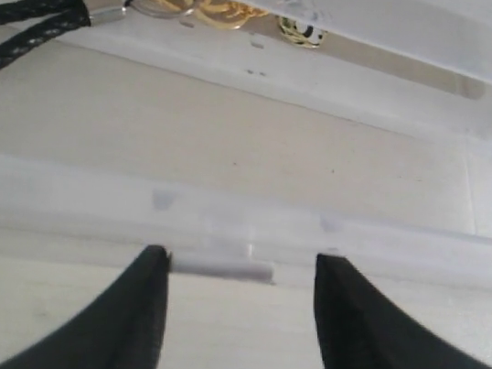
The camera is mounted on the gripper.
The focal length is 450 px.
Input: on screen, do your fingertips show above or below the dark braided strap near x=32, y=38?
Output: Below.
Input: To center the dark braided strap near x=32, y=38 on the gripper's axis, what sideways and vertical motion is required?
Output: Left 7.4 cm and up 5.6 cm.
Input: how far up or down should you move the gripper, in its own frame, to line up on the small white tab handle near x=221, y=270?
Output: Down 2.1 cm.
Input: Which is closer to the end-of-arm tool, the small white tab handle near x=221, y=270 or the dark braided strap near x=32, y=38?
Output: The small white tab handle.
